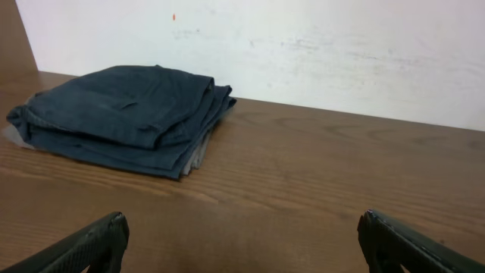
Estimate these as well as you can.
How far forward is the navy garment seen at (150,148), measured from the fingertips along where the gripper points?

22.9 centimetres

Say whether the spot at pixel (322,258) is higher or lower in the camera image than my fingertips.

Lower

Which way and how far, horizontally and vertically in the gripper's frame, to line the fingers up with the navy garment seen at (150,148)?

Left: 13.0 centimetres / down: 9.2 centimetres

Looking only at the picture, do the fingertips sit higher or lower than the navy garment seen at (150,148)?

Lower

